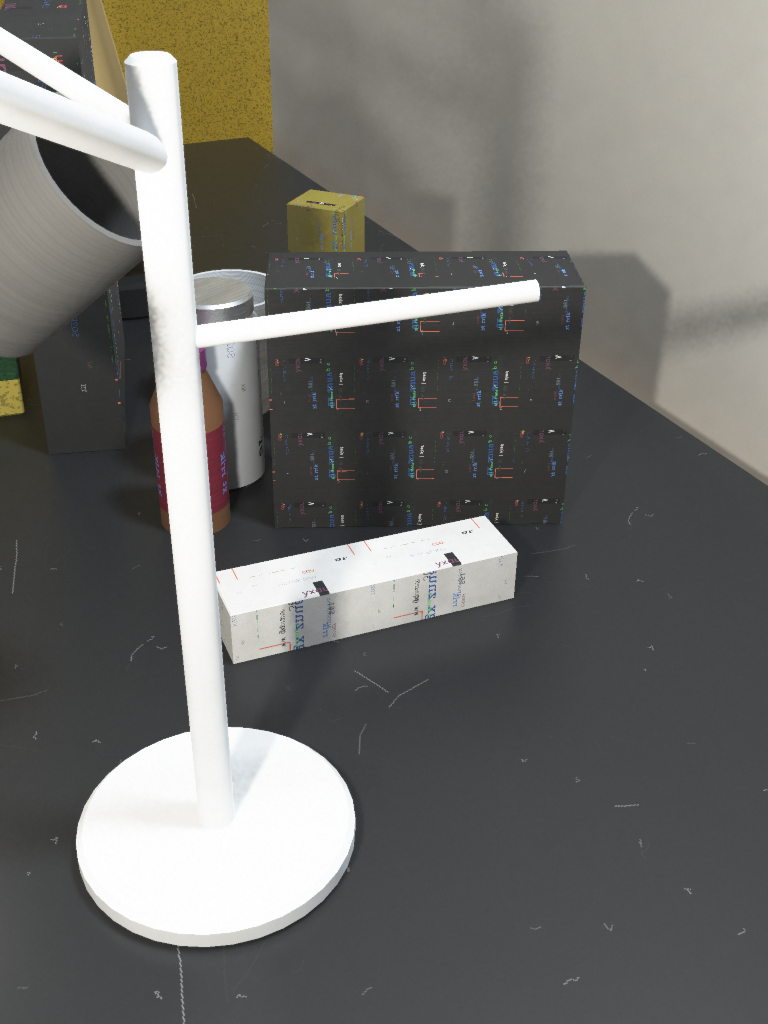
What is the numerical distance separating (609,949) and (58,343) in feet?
1.83

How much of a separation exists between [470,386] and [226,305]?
0.547ft

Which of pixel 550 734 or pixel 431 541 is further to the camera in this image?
pixel 431 541

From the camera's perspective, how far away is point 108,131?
357mm

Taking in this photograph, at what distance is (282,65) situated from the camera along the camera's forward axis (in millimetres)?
1624

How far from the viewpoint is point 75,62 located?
754mm

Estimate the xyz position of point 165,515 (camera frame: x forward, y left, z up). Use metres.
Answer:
(0.797, 0.146, -0.002)

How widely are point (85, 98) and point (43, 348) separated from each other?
0.45 m

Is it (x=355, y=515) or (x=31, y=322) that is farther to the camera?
(x=355, y=515)

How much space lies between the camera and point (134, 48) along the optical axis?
2779 millimetres

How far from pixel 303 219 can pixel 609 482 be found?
286mm

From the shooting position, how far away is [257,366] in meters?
0.81

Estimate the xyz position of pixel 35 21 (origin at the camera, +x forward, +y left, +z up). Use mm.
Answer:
(791, 231, 325)

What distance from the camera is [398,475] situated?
2.589ft

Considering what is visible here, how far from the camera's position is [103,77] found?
1027 mm

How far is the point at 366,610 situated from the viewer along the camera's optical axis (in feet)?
2.29

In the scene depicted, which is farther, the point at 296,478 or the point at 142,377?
the point at 142,377

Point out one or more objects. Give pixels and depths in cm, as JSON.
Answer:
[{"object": "box", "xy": [363, 587], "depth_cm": 69.0}]
